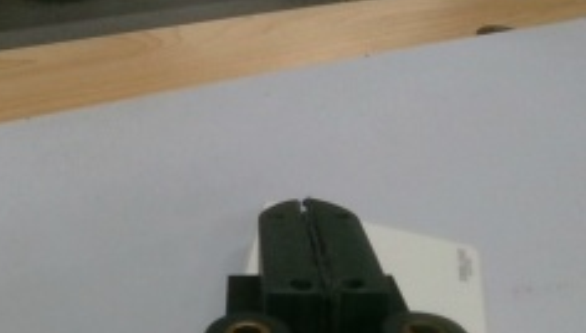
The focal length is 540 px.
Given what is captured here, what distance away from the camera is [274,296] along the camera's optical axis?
0.077 m

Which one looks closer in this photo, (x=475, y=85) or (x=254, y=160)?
(x=254, y=160)

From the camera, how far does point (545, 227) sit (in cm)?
25.8

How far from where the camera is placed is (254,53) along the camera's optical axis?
0.364 meters

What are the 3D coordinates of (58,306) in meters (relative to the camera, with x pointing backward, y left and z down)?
(-0.186, 0.086, 0.051)

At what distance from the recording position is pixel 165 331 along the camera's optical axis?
0.186m

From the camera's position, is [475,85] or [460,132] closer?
[460,132]

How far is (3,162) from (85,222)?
5.3 cm

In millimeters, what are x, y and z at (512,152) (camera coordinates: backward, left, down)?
(-295, -115, -6)

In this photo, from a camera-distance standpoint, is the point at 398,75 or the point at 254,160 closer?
the point at 254,160

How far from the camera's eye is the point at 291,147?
0.270 metres

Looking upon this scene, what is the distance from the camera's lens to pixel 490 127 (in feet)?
1.014

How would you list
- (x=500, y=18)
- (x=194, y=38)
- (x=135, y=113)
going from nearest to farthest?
(x=135, y=113) < (x=194, y=38) < (x=500, y=18)

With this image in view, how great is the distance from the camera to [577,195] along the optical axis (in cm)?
27.9

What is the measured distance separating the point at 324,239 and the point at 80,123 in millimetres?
201

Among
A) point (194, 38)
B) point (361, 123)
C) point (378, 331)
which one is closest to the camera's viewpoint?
point (378, 331)

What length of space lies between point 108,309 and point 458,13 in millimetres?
368

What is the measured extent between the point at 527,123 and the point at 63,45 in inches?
11.12

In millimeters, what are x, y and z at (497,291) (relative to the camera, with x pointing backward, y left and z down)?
(-226, -84, 52)

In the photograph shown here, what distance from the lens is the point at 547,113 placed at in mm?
329

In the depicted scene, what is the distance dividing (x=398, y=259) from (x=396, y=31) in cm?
25.8

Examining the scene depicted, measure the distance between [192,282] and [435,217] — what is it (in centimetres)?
11.6

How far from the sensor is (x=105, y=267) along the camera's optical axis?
201 mm
